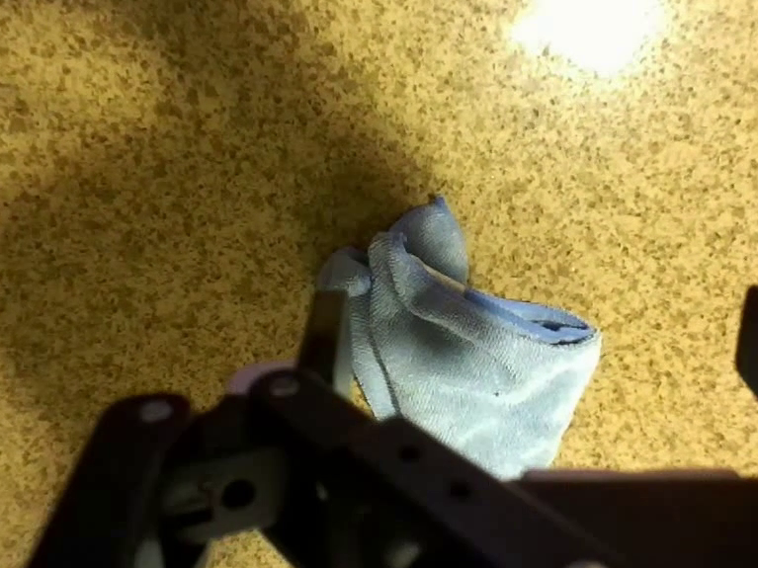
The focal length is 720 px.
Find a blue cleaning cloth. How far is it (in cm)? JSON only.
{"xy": [480, 373], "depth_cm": 38.8}
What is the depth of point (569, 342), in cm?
39.4
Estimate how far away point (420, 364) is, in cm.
39.0
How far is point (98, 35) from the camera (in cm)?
41.3
